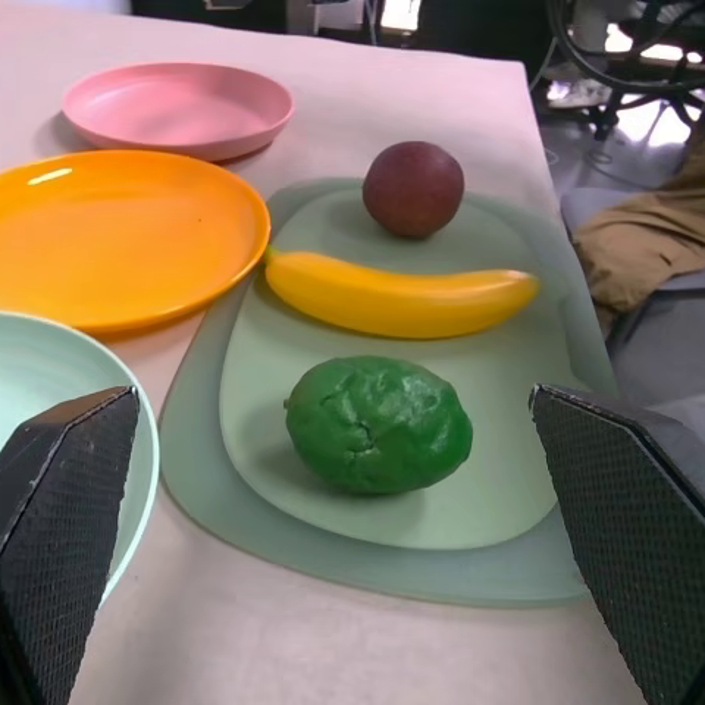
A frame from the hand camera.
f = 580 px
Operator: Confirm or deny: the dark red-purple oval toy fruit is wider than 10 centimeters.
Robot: No
